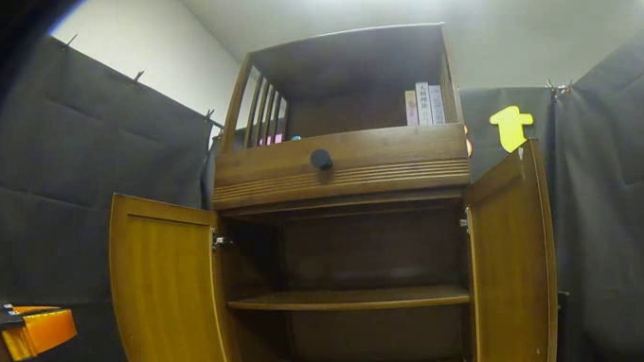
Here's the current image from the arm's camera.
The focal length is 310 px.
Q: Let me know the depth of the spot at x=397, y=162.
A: 0.578 m
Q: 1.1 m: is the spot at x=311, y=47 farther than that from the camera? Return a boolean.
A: false
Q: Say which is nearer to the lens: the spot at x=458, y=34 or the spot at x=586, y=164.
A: the spot at x=586, y=164
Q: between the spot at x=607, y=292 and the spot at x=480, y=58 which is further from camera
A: the spot at x=480, y=58
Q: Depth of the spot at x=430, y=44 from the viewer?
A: 0.791 m
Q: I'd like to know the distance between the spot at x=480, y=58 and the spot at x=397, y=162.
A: 1.309 m
